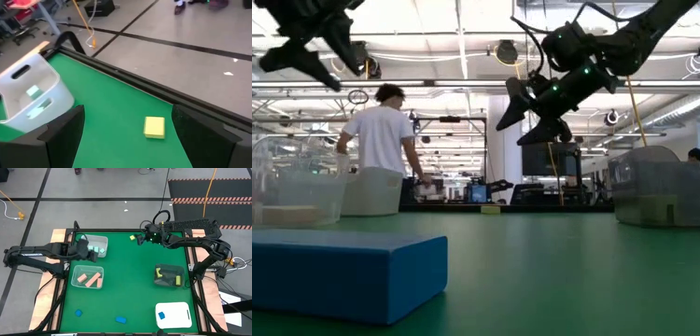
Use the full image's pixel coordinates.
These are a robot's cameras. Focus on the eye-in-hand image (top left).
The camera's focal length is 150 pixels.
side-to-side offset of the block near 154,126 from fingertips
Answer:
Right 2.2 inches.
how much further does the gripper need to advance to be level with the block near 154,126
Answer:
4.2 inches.
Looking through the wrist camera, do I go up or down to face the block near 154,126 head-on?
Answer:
Down.
